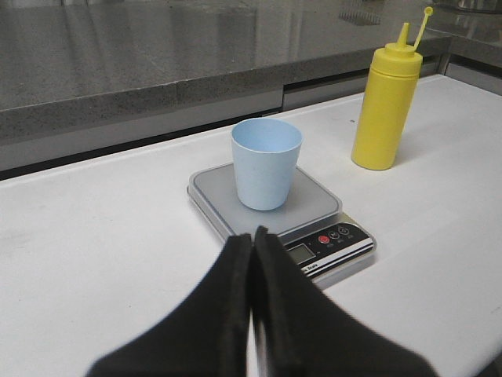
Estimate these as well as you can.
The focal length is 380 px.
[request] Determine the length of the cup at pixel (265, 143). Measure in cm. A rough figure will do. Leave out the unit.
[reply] 10
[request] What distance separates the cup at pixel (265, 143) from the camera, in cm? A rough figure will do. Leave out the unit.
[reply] 44
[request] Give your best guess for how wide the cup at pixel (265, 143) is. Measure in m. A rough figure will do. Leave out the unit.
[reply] 0.06
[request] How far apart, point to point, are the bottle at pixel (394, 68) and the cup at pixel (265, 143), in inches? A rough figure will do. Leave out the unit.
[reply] 8
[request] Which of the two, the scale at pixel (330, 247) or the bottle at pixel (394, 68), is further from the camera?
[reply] bottle
